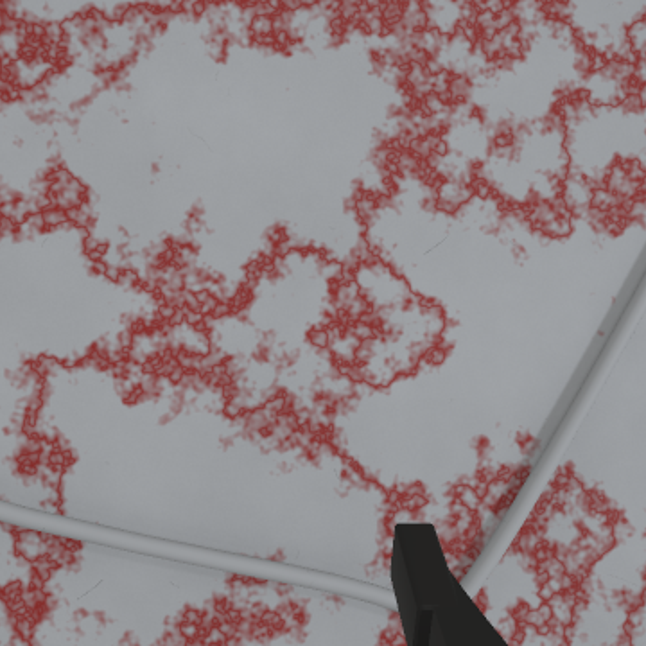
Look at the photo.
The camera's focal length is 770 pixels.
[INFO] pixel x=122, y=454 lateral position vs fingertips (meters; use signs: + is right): -0.03
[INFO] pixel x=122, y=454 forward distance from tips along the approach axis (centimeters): 9
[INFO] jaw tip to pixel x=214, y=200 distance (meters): 0.13
